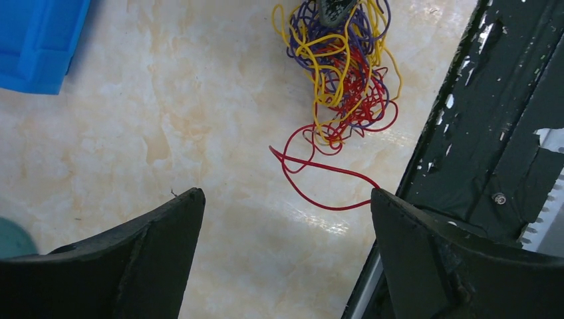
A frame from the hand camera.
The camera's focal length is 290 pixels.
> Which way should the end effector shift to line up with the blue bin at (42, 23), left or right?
left
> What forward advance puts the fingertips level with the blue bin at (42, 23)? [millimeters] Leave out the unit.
155
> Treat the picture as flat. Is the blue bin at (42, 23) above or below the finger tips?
above
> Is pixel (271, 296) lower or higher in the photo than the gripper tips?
lower
